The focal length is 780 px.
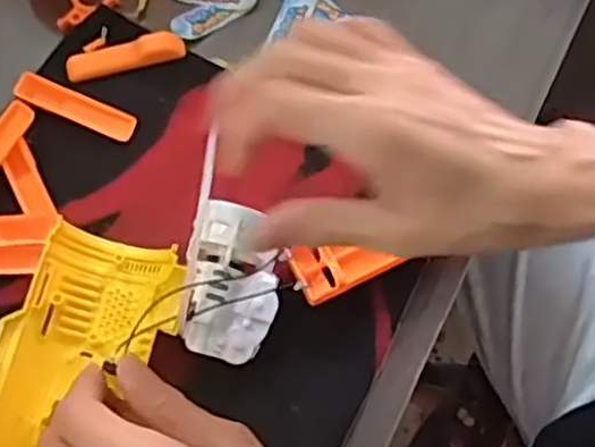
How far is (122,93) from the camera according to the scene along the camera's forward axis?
0.422 metres

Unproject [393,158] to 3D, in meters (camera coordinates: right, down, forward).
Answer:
(0.035, -0.024, 0.282)

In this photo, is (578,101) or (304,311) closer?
(304,311)

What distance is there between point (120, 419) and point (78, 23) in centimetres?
22.5

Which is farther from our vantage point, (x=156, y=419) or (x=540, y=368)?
(x=540, y=368)

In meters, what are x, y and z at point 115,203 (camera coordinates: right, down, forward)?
(-0.094, -0.010, 0.405)

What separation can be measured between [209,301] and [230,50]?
0.148 m

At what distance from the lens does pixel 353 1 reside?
1.470 ft

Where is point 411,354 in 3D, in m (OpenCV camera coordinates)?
(0.055, 0.062, 0.372)

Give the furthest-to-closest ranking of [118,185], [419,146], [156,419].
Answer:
1. [118,185]
2. [156,419]
3. [419,146]

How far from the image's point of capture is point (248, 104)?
0.953 feet

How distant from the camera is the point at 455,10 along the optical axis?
0.446 m

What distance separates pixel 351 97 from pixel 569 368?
311 millimetres

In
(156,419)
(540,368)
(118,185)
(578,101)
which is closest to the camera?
(156,419)

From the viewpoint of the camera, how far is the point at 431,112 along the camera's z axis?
0.945ft

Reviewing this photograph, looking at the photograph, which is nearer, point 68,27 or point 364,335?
point 364,335

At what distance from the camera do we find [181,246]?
367mm

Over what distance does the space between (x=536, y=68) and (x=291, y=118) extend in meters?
0.218

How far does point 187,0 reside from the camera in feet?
1.434

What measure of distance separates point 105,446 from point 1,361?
0.270 ft

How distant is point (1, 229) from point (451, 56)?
26.4cm

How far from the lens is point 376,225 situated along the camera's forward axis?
0.959 ft

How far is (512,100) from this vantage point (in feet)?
1.495
